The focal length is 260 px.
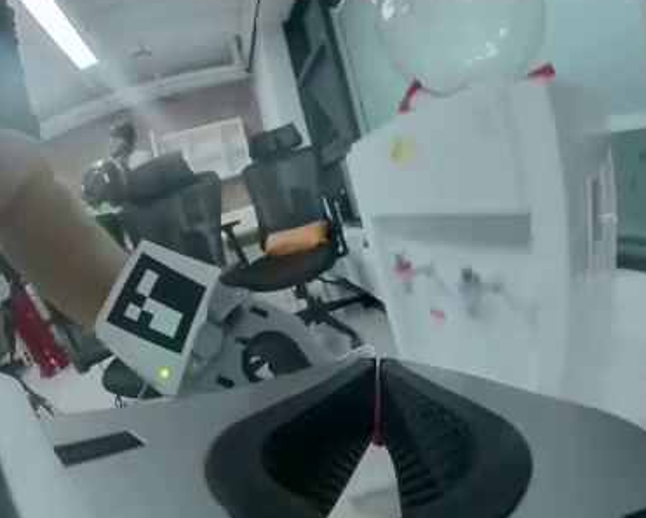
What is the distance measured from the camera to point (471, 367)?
332 millimetres

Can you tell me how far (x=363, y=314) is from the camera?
5.133 feet

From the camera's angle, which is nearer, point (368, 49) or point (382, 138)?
point (382, 138)

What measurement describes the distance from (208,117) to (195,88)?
0.440 metres

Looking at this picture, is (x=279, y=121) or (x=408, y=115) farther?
(x=279, y=121)

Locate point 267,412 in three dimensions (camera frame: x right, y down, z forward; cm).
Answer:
(-1.8, 4.5, 7.5)

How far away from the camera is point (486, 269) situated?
0.247m

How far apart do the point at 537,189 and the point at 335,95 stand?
7.365 feet

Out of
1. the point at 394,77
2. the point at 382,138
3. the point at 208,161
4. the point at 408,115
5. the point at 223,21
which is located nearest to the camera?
the point at 408,115

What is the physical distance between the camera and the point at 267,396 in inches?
3.23

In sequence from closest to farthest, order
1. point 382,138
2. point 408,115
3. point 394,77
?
point 408,115, point 382,138, point 394,77

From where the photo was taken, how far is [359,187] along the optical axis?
14.71 inches

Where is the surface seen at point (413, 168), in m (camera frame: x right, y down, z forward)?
(0.094, -0.096, 0.254)

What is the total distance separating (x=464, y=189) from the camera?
20.5 cm

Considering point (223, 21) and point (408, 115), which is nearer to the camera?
point (408, 115)

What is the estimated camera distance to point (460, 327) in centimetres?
32.6

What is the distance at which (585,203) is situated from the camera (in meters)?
0.157

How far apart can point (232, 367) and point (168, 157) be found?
1179mm

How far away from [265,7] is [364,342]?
290.0 cm

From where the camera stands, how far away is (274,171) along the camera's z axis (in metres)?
1.595

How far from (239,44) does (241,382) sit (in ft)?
12.155

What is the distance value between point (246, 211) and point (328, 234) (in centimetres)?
215.2

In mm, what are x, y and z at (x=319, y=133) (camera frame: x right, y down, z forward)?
(-70, -1219, 2419)
